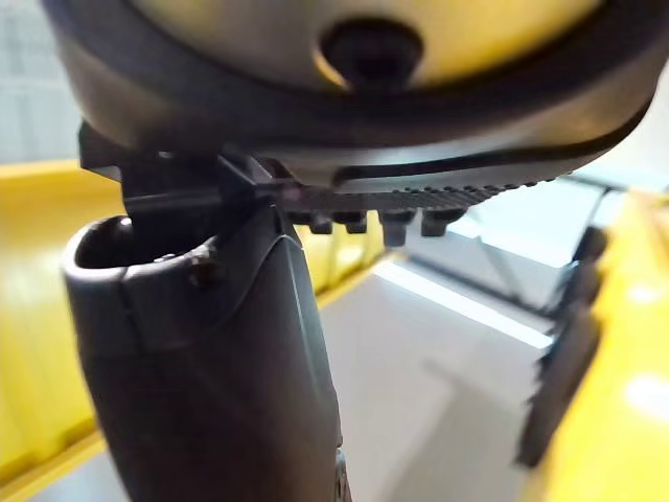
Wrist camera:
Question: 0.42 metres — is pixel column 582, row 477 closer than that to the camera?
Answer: yep

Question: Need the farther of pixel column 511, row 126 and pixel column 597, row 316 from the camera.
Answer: pixel column 597, row 316

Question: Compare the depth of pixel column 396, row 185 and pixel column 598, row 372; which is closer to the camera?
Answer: pixel column 396, row 185

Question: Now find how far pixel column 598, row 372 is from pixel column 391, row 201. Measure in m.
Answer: 0.230 metres

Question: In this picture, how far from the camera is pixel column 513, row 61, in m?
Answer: 0.049 metres

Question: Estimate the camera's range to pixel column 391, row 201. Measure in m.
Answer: 0.076 metres

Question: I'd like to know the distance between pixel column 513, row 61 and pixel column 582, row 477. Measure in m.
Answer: 0.262 metres

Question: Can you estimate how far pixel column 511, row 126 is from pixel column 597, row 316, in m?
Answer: 0.254 metres

